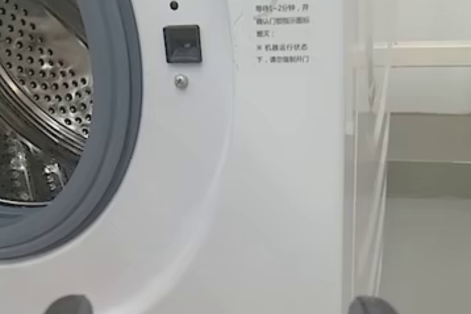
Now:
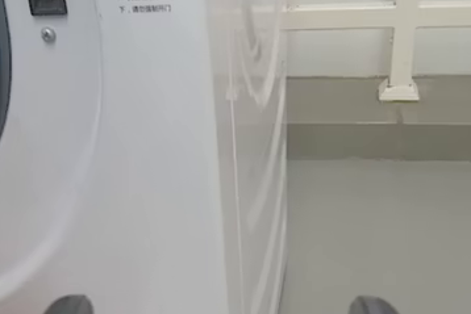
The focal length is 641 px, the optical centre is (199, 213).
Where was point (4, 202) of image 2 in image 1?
[122, 238]
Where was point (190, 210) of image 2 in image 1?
[310, 257]
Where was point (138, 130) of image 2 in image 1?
[265, 176]
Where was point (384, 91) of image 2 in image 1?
out of view
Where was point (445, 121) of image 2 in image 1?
out of view
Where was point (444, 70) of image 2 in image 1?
out of view
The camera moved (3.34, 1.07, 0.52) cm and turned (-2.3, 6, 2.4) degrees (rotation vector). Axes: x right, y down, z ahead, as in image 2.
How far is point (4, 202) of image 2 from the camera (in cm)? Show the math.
In image 1: (122, 238)
Lens distortion: small
Without the rotation = (122, 238) rotated by (2.3, -6, -2.4) degrees = (53, 217)
Parallax in x = 53 - 4 = 49 px
Pixels from centre = 53 - 199 = -146 px
Depth = (focal length * move right - pixels from centre * move ahead) / parallax = (641 * 3.34 - (-146) * 0.52) / 49 = (2140.94 - (-75.92)) / 49 = 2216.86 / 49 = 45.2 cm
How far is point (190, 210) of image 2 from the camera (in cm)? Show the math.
In image 1: (310, 257)
Lens distortion: small
Without the rotation = (310, 257) rotated by (2.3, -6, -2.4) degrees = (243, 228)
Parallax in x = 243 - 190 = 53 px
Pixels from centre = 243 - 199 = 44 px
Depth = (focal length * move right - pixels from centre * move ahead) / parallax = (641 * 3.34 - 44 * 0.52) / 53 = (2140.94 - 22.88) / 53 = 2118.06 / 53 = 40.0 cm
